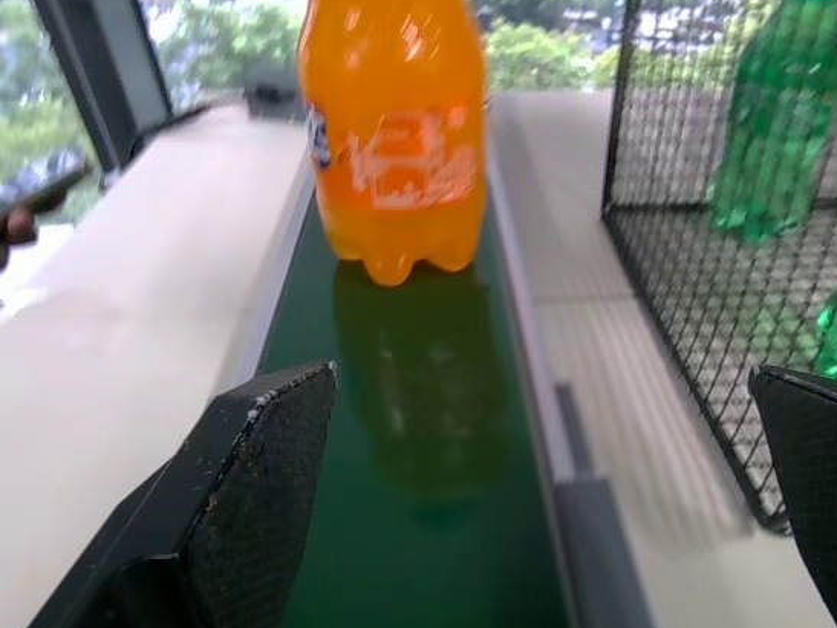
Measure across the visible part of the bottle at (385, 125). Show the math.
True size ~ 5.9 cm
Opposite edges: (311, 125), (484, 125)
Apparent size = 484 - 311 = 173 px
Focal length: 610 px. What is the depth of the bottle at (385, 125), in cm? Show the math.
Depth = focal length * true size / apparent size = 610 * 5.9 / 173 = 20.8 cm
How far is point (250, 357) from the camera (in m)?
0.19
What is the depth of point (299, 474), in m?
0.08
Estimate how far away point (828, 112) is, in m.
0.34
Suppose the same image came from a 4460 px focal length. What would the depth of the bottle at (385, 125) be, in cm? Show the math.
Depth = focal length * true size / apparent size = 4460 * 5.9 / 173 = 152.1 cm
